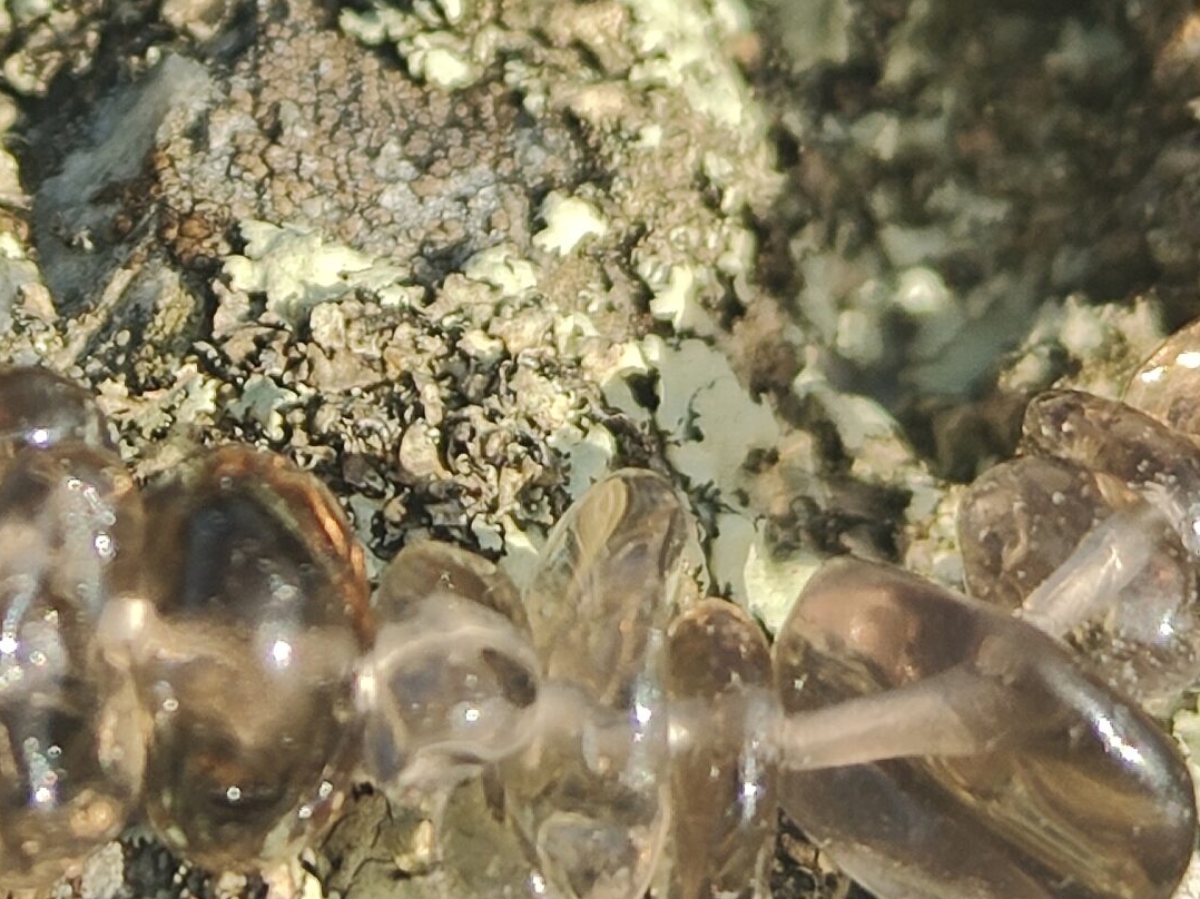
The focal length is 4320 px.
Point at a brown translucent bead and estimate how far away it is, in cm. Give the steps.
Location: (49, 663)
Opposite edges: (38, 890), (67, 441)
Size in pixels = √((67 - 38)² + (890 - 441)²) = 450 px
True size ≈ 1.0 cm
Distance from the camera = focal length · true size / size in pixels = 4320 · 1.0 / 450 = 9.6 cm
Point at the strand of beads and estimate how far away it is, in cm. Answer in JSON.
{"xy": [27, 488], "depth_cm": 9.9}
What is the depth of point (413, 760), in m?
0.098
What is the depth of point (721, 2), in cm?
11.5
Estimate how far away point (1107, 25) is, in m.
0.116
